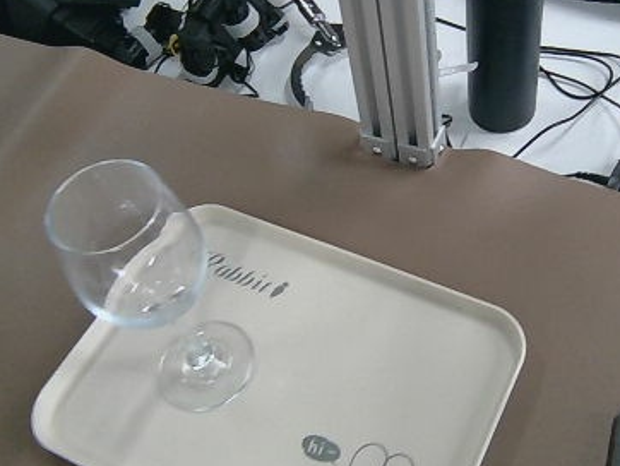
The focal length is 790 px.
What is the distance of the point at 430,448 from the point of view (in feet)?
1.731

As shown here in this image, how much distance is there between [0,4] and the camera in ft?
2.964

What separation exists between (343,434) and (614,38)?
0.569 m

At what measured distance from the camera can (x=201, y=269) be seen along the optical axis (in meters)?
0.475

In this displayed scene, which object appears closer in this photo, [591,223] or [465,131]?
[591,223]

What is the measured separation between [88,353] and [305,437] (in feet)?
0.599

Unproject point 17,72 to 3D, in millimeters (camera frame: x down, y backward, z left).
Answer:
(-160, -824, 288)

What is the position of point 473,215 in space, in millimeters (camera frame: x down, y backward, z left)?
(-14, -628, -132)

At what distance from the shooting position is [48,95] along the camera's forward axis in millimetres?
797

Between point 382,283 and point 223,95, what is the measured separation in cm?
26.4

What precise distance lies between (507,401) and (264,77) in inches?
20.10

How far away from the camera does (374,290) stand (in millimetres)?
606

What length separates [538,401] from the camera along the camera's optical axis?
1.747 ft

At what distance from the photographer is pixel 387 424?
54.3cm

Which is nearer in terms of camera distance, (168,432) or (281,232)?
(168,432)

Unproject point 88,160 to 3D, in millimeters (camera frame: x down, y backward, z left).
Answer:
(-66, -739, 198)

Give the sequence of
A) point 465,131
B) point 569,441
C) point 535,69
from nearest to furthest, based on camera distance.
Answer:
point 569,441
point 535,69
point 465,131

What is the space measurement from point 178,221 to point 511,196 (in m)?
0.297

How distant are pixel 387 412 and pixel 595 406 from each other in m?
0.142

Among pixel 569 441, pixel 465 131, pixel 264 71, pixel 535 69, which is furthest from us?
pixel 264 71

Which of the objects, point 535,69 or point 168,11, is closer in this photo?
point 535,69

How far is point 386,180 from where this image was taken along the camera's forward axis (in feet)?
2.172

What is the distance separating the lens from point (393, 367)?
22.28 inches
